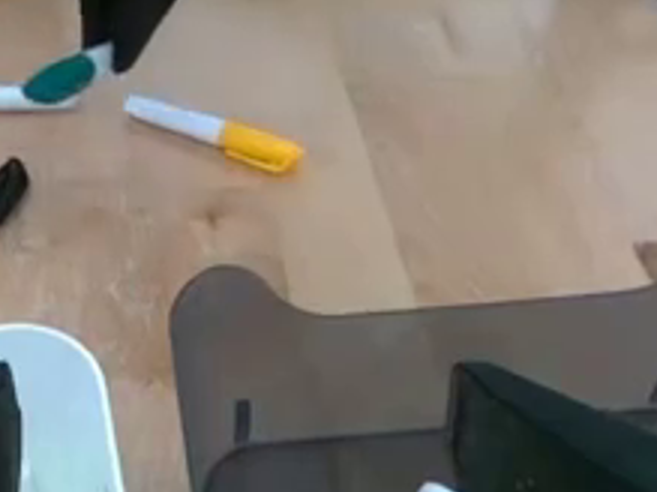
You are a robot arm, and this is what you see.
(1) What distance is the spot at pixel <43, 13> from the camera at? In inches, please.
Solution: 19.7 inches from the camera.
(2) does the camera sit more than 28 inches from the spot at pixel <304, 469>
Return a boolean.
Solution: false
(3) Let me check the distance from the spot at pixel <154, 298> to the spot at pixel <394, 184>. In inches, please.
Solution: Somewhere around 4.8 inches.
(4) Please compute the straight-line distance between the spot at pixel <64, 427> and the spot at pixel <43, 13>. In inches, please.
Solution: About 12.1 inches.
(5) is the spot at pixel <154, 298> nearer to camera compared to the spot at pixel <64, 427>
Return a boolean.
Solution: false
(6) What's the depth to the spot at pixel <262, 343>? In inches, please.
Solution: It's roughly 11.5 inches from the lens.
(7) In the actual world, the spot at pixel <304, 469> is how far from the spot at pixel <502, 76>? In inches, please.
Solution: Approximately 10.0 inches.
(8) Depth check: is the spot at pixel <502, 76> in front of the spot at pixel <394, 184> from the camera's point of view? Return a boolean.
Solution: false
